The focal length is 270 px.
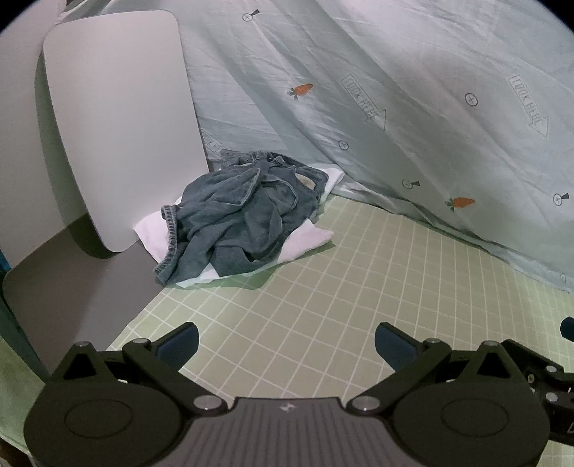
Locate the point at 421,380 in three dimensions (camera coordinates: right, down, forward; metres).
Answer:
(0.042, 0.037, 0.069)

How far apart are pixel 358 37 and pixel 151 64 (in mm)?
475

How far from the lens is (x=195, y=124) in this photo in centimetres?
63.9

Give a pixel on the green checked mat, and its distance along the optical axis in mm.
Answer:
[322,323], 413 mm

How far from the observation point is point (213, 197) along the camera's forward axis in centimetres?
47.4

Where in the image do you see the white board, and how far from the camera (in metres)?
(119,122), 0.447 metres

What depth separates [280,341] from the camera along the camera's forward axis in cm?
38.9

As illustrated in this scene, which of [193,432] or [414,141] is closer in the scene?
[193,432]

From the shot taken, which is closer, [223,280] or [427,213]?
[223,280]

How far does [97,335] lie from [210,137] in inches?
23.02

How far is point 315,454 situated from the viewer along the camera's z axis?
1.71 inches

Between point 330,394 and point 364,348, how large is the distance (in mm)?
90

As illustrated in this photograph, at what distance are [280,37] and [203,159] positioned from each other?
1.312ft

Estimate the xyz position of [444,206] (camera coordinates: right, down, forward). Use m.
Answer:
(0.375, -0.129, 0.547)

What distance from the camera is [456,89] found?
1.214 ft

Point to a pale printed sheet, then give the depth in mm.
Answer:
(412, 90), 414 mm

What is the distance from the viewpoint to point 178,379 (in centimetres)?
7.0

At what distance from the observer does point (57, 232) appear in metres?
0.450

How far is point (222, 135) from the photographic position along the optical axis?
2.253 feet

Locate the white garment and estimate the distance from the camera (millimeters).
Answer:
[305, 241], 539 millimeters

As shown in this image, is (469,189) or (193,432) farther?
(469,189)
